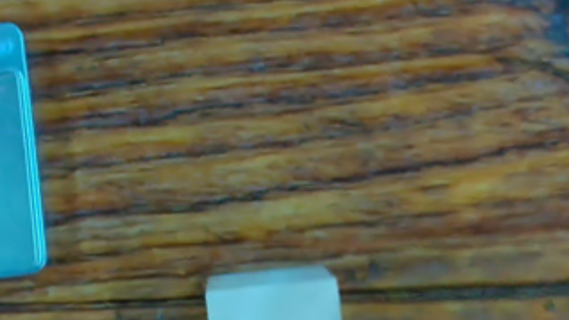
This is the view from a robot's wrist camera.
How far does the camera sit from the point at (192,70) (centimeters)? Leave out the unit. 41.7
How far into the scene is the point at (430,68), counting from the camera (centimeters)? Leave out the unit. 42.5
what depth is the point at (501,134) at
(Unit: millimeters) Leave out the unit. 426
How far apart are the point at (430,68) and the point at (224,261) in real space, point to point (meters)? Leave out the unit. 0.147
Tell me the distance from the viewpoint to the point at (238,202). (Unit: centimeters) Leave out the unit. 41.6
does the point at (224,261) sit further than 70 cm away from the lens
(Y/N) N
